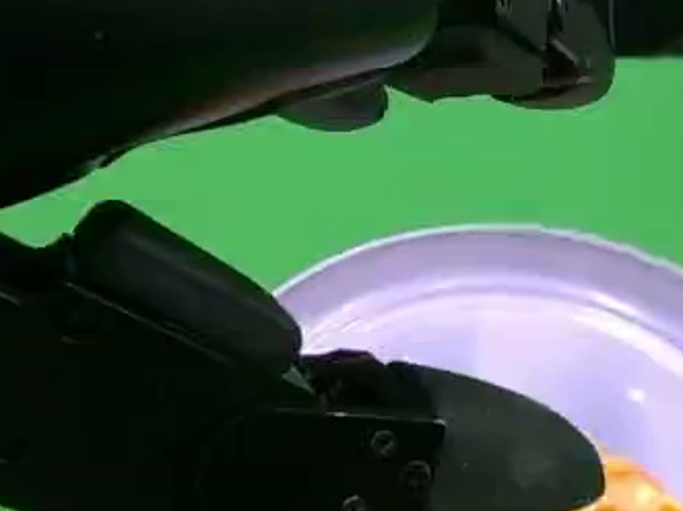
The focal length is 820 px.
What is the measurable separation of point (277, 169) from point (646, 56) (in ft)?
1.669

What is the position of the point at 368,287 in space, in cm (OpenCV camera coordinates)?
(1.0, 1.2, 30.2)

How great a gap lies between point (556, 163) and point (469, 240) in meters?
0.105

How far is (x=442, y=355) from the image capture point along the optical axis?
28.1 centimetres

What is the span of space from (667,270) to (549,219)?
3.13 inches

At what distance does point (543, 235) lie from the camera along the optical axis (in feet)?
0.996

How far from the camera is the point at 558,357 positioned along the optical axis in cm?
27.6

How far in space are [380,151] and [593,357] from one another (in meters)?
0.176

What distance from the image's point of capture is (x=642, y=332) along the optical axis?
0.279 meters

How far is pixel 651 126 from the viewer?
0.415 metres

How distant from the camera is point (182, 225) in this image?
1.208 ft

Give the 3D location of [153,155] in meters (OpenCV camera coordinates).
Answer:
(-0.092, -0.050, 0.423)

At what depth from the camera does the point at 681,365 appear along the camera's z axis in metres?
0.265

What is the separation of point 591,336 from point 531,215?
0.294 feet

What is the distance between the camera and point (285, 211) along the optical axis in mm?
372

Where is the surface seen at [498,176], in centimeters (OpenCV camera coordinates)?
(7.5, -3.8, 38.6)

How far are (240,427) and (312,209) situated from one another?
0.878 ft

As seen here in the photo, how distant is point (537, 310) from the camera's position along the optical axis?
0.295 meters
